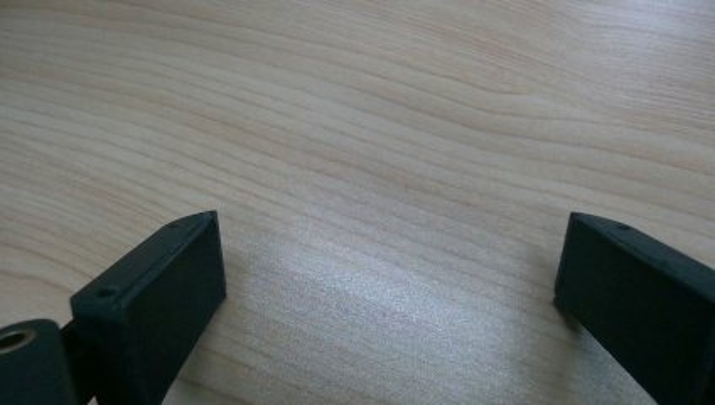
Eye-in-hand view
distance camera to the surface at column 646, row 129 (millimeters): 124
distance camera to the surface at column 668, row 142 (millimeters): 121
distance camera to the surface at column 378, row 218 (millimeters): 111
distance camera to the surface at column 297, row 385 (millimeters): 91
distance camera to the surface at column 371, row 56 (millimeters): 140
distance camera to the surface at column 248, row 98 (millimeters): 132
